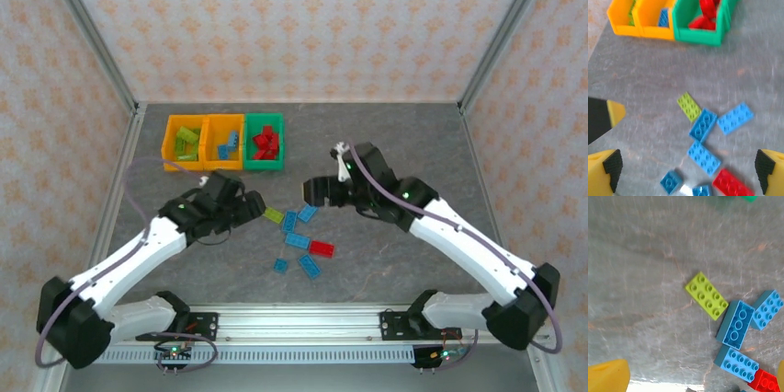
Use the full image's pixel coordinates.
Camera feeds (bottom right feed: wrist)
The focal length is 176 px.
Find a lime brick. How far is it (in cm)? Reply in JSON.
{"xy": [706, 296], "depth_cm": 23.7}
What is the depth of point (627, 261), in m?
0.20
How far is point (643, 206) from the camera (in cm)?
20.9
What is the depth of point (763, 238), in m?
0.29
